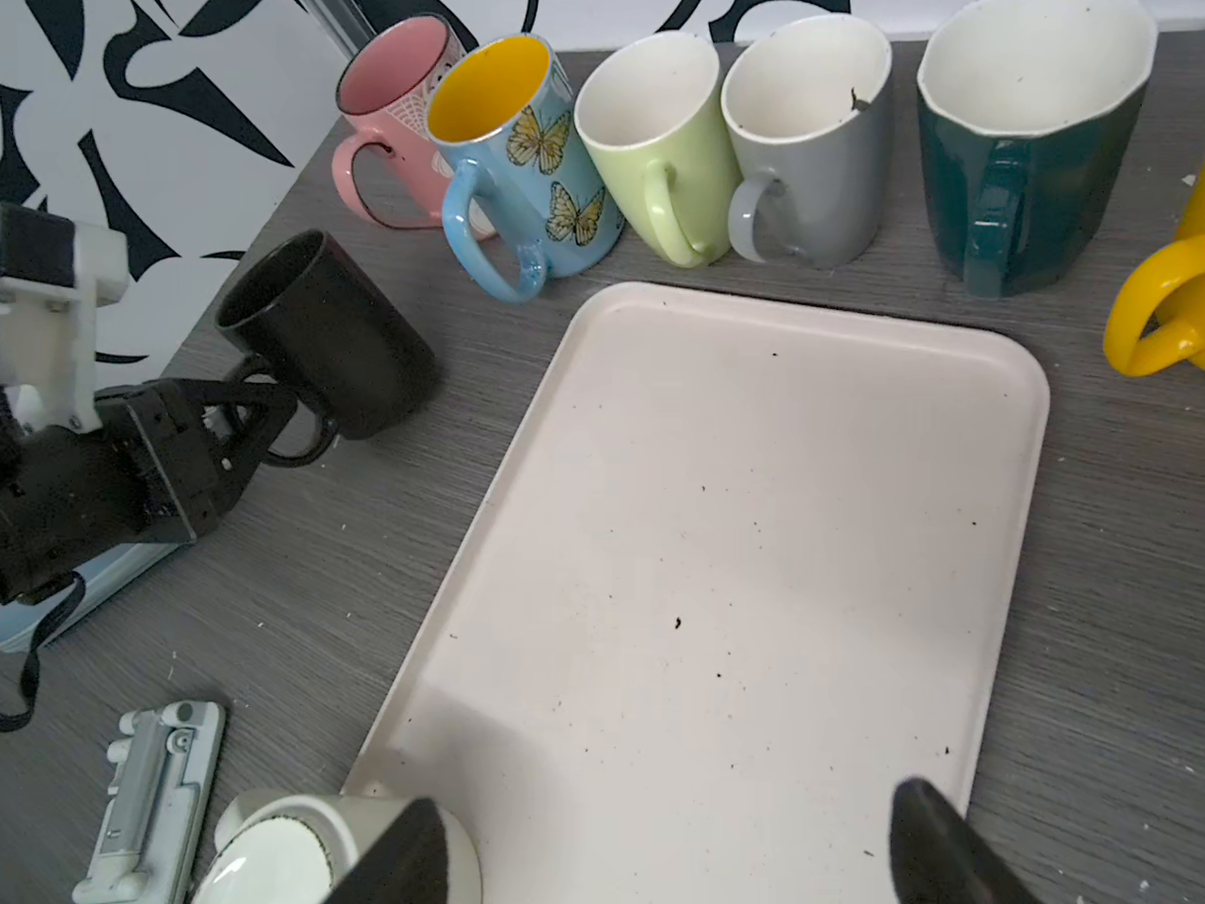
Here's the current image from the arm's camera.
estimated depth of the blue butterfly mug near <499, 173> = 38.0 centimetres
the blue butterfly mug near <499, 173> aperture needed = 8.5 centimetres
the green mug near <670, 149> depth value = 33.7 centimetres
